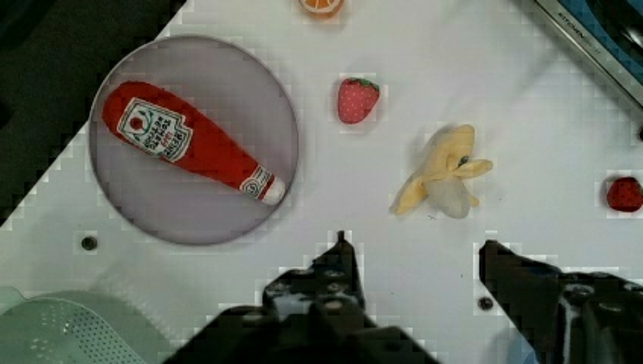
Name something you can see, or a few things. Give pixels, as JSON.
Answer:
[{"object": "banana", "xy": [443, 173]}]

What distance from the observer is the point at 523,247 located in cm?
57.7
